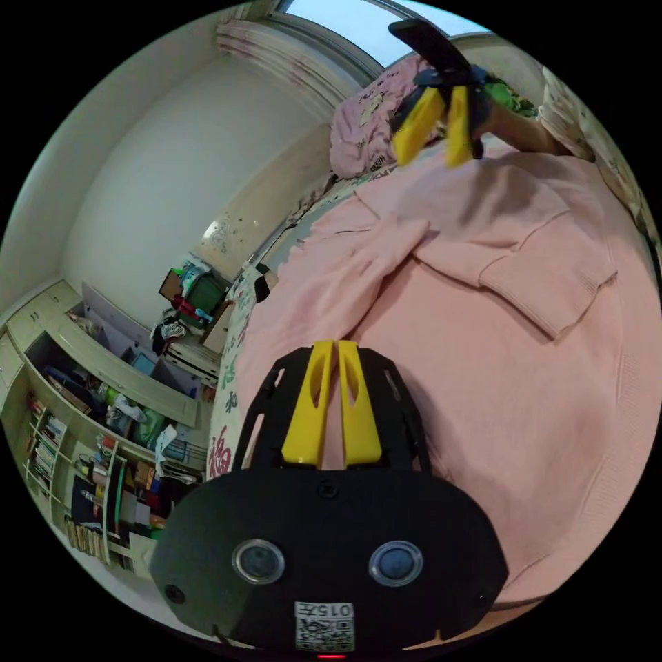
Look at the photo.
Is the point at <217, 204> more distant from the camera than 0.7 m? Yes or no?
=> yes
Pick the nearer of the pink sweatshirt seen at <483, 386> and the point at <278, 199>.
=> the pink sweatshirt seen at <483, 386>
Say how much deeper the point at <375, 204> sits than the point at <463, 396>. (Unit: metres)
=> about 0.298 m
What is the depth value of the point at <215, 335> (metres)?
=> about 1.778 m
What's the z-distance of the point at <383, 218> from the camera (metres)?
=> about 0.339 m
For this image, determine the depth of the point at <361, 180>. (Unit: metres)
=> about 0.849 m
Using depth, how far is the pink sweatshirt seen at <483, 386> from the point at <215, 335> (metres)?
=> about 2.120 m
